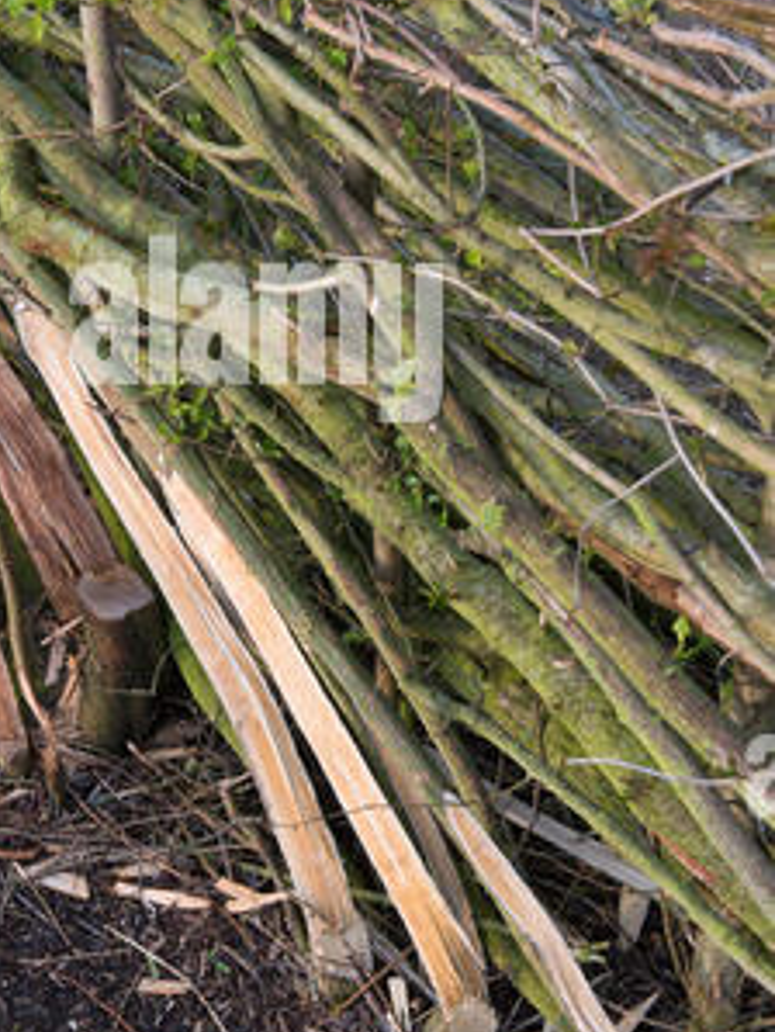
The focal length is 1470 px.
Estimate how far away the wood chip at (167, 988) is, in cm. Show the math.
Edge pixels: (138, 986), (192, 989)
Actual size ≈ 8.6 cm
Size in pixels = √((192 − 138)² + (989 − 986)²) = 54 px
Distance = focal length × actual size ÷ size in pixels = 1470 × 8.6 ÷ 54 = 234.1 cm
